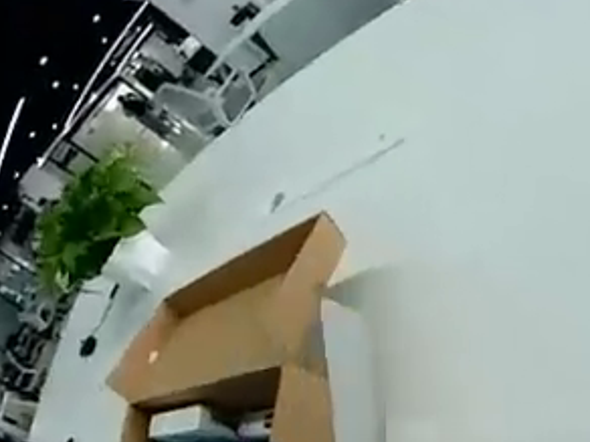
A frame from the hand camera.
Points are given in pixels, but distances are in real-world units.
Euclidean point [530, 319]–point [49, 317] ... 230in.
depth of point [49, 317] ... 191in.
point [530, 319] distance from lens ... 11in.
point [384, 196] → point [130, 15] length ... 242in.
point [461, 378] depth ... 11in.
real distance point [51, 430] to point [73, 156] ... 190in.
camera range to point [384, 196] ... 19in.
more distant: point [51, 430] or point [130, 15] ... Point [130, 15].
